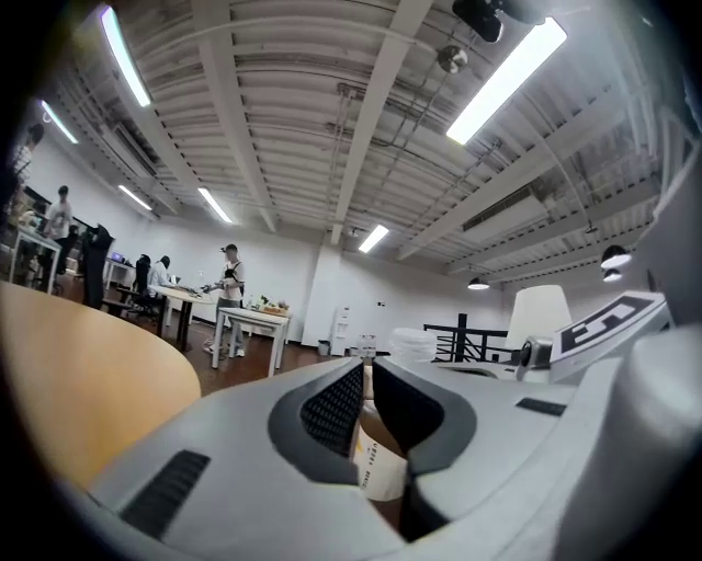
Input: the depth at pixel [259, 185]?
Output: About 236 cm.
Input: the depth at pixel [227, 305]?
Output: About 195 cm.
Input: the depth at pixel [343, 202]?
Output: About 242 cm.
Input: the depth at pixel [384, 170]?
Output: About 207 cm.
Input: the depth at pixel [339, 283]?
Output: About 394 cm.
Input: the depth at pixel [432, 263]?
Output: About 475 cm.
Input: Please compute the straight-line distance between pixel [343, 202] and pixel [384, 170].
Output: My estimate is 76 cm.
